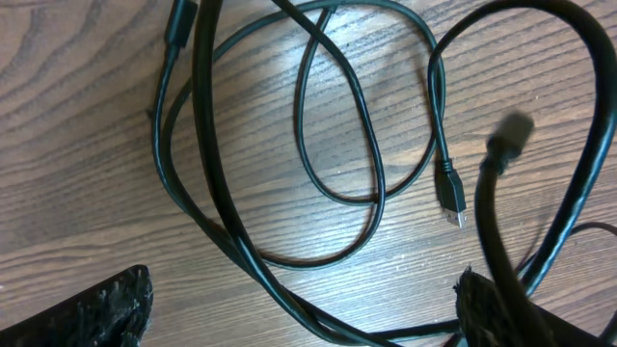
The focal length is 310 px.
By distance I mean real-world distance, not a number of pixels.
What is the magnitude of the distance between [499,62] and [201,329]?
276mm

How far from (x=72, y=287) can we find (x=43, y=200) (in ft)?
0.217

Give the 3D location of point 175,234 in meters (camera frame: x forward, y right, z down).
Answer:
(0.206, -0.088, 0.040)

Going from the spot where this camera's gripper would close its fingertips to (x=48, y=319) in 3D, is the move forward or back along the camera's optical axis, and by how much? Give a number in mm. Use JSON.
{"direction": "back", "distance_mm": 33}

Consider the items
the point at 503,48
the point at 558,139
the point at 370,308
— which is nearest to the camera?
the point at 503,48

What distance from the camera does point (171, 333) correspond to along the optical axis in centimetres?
23.7

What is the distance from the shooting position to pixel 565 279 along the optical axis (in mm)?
266

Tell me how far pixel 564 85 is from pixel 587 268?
169 mm

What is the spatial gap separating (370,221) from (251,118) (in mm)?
108

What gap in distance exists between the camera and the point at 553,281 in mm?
266

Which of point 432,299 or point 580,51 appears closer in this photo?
point 580,51

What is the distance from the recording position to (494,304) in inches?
3.08

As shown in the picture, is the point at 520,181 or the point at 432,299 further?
the point at 432,299

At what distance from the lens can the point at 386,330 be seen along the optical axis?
0.863ft

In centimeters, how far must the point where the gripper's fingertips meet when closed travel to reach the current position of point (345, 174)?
11.6

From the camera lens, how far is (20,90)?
0.163m

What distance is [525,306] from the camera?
71 millimetres

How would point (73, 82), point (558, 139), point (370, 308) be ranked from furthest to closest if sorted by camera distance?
point (370, 308) > point (558, 139) > point (73, 82)

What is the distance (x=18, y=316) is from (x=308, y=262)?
0.666ft

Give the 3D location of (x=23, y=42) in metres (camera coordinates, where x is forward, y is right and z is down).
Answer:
(0.155, -0.143, -0.065)

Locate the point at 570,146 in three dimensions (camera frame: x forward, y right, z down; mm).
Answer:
(216, 182, -19)

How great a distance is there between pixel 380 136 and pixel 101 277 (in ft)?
0.684

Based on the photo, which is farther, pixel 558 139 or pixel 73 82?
pixel 558 139

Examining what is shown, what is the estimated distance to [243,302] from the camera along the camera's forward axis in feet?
0.766

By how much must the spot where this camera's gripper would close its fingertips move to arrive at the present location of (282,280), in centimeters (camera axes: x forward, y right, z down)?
(13.5, -1.9, 4.4)

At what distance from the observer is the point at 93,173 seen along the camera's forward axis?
0.184 m

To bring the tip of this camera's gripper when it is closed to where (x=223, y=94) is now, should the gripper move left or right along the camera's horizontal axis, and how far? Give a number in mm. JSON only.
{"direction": "left", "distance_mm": 47}
